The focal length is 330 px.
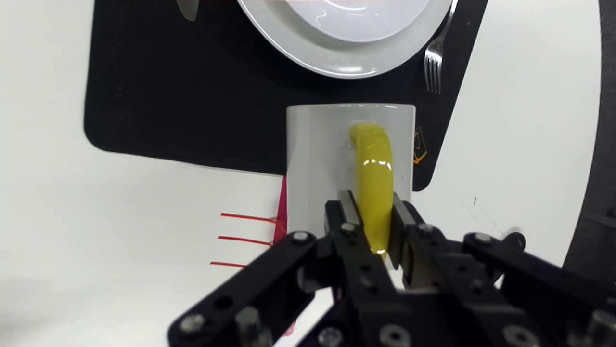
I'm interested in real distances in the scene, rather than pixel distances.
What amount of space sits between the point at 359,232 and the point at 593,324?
68 millimetres

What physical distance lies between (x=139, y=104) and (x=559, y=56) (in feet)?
1.731

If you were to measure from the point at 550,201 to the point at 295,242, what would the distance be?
58.7 cm

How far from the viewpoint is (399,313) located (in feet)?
0.250

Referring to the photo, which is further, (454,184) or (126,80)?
(454,184)

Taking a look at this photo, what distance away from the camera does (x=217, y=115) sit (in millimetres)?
293

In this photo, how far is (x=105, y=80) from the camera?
0.829 feet

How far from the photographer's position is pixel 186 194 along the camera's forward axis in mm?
302

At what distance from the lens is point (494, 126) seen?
44.0 cm

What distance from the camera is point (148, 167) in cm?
28.3

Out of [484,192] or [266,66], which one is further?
[484,192]

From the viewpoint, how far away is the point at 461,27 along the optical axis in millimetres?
372

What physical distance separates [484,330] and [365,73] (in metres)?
0.269

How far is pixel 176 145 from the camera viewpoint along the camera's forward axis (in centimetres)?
28.6

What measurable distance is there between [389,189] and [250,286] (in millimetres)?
81

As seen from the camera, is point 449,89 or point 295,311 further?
point 449,89

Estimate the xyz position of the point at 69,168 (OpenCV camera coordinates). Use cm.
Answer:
(-18.4, -0.3, 26.0)

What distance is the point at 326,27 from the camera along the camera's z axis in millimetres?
277

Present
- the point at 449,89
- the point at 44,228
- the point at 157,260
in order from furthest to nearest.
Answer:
the point at 449,89 → the point at 157,260 → the point at 44,228

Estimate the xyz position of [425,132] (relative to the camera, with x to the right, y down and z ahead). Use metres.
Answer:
(0.145, -0.048, 0.391)

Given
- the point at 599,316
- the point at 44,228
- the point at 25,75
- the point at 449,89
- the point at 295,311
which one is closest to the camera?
the point at 599,316

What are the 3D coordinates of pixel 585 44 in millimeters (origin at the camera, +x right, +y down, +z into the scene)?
(401, -182, 468)

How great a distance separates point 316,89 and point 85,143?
0.203 m
